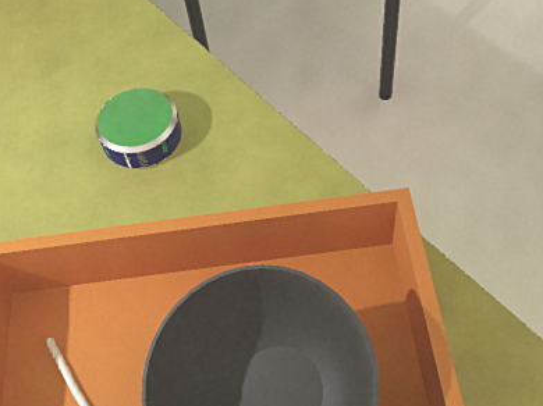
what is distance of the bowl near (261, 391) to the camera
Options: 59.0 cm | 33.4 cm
59.0 cm
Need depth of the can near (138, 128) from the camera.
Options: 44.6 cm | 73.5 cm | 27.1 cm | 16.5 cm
73.5 cm
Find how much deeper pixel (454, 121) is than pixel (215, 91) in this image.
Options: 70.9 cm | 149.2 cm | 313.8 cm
70.9 cm
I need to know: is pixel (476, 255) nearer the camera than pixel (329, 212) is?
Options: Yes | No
No
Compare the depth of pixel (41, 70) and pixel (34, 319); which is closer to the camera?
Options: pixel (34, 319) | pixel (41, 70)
pixel (34, 319)
